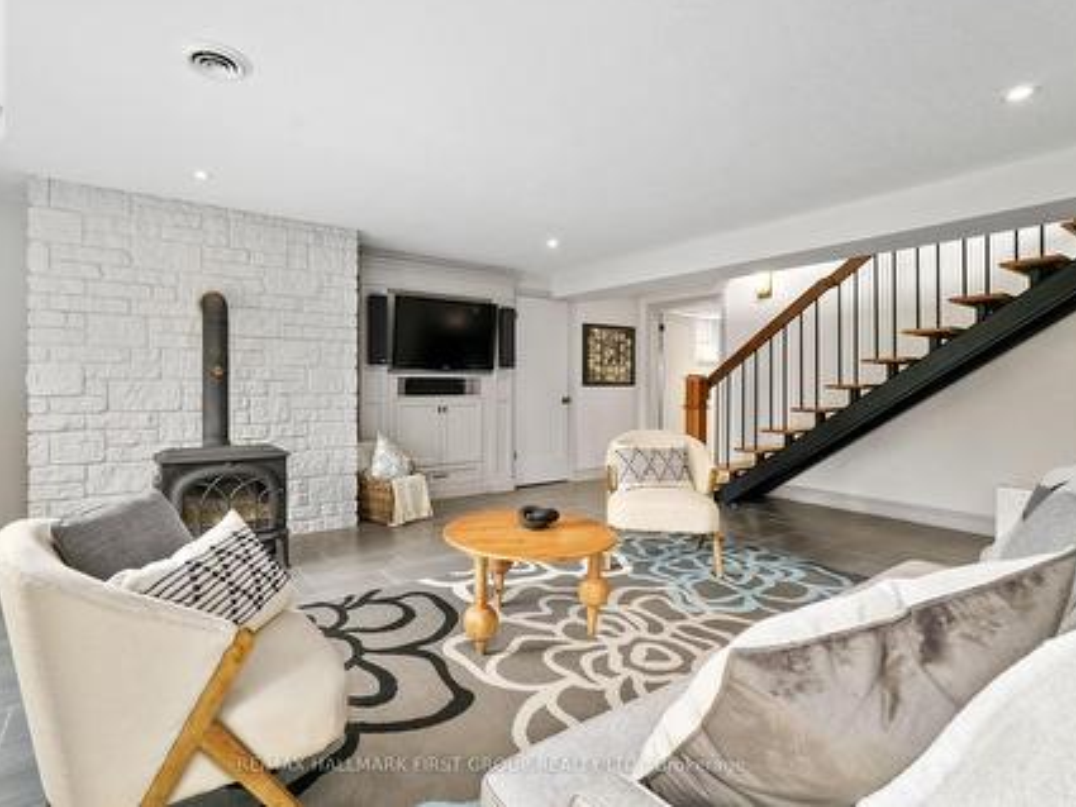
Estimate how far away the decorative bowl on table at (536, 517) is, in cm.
258.1
